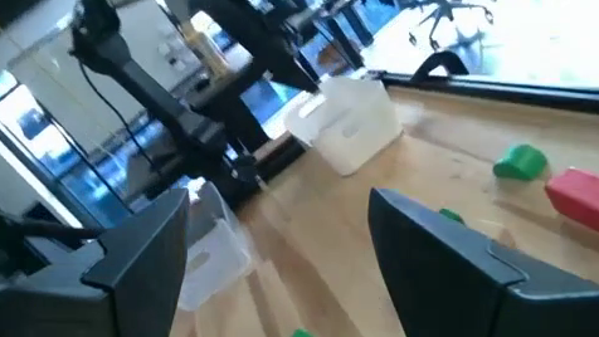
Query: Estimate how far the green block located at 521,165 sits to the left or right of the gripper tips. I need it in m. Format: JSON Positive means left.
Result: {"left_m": -0.258}
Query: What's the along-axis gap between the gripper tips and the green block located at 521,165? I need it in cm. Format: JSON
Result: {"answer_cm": 26.4}
